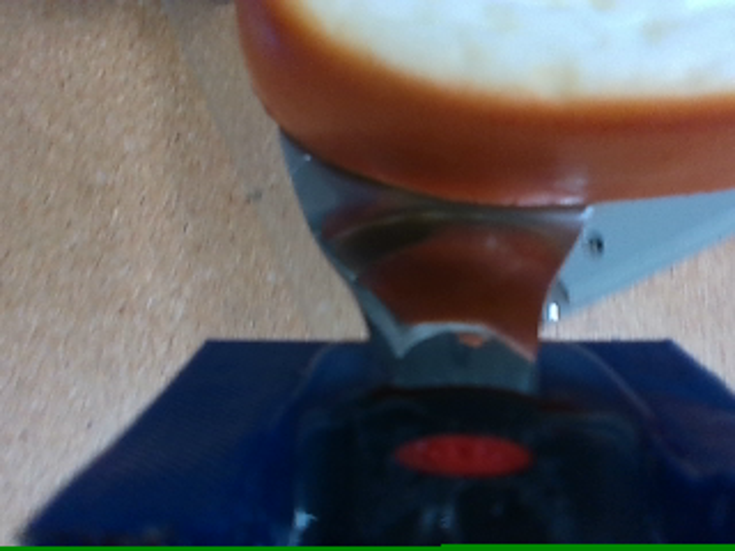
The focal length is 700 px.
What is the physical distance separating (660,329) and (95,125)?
237 millimetres

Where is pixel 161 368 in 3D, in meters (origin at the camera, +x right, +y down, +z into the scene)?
(-0.082, 0.036, 0.267)

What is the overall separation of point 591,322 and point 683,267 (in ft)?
0.138

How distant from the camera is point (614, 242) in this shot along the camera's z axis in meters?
0.267

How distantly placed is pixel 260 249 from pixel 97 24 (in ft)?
0.391

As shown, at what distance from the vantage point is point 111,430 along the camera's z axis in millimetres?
263

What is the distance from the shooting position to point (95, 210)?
279mm

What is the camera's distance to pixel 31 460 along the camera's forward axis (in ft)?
0.857

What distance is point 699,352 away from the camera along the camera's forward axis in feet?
0.873

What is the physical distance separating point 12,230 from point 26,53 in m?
0.075

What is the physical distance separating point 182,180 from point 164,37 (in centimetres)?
6.2

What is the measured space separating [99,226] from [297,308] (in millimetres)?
85

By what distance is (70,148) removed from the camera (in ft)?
0.933

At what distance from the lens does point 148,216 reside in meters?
0.279

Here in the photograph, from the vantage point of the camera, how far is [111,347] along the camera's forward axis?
0.882 feet

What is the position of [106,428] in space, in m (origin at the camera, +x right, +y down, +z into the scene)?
(-0.101, 0.057, 0.263)

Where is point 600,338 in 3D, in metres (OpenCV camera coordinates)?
(0.084, 0.025, 0.269)

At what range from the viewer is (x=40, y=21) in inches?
11.61
